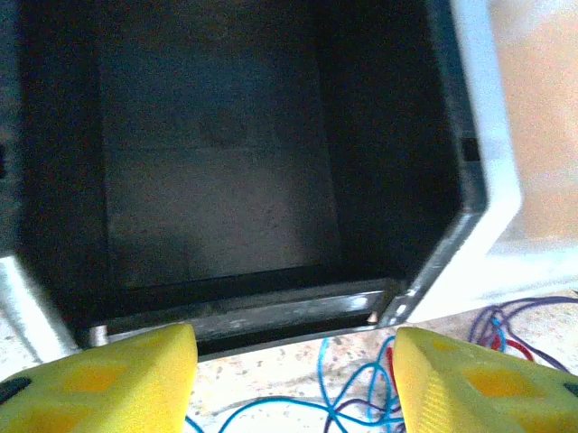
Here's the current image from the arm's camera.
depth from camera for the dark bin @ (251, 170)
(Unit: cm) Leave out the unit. 15.6
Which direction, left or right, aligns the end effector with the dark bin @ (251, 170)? left
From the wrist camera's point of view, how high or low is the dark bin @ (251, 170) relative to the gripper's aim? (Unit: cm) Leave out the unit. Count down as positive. -2.0
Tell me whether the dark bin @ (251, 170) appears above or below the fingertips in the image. above
